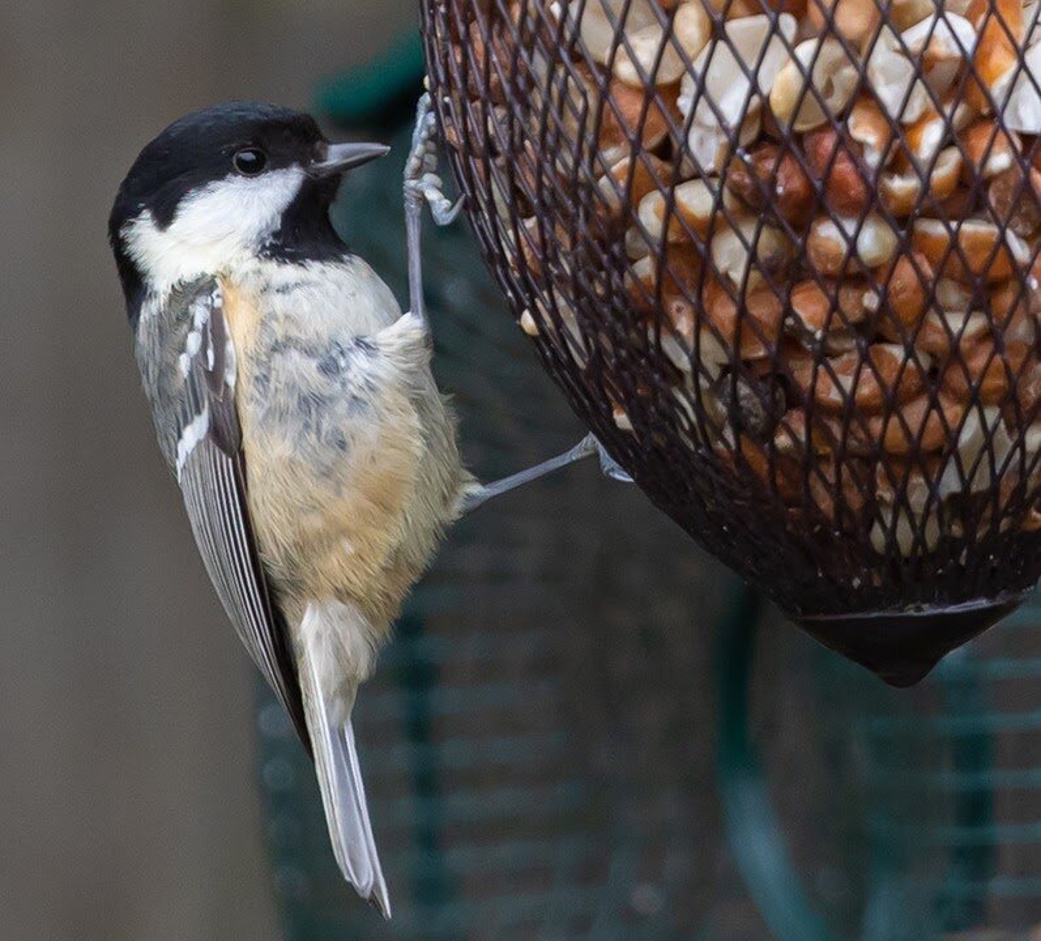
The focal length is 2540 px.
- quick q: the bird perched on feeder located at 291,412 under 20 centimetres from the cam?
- No.
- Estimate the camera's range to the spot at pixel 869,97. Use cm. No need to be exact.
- The spot at pixel 869,97 sits about 22 centimetres away.
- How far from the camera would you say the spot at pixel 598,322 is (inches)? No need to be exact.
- Approximately 9 inches.
